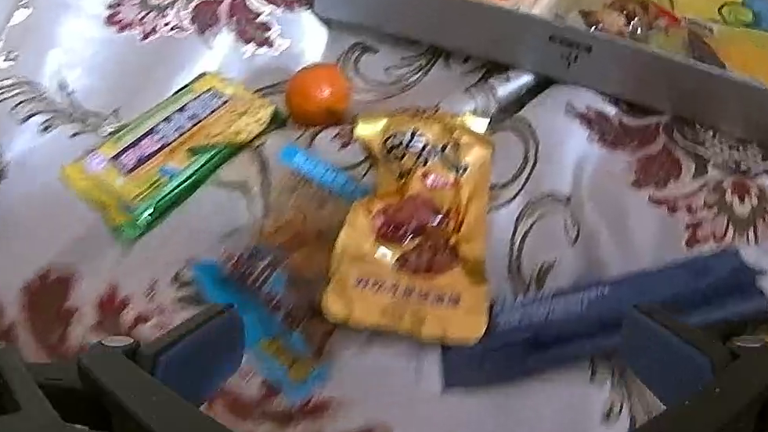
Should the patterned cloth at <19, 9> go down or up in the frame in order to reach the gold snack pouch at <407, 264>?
Down
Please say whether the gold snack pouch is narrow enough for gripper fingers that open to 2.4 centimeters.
No
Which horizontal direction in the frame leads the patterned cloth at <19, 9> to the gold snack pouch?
Right
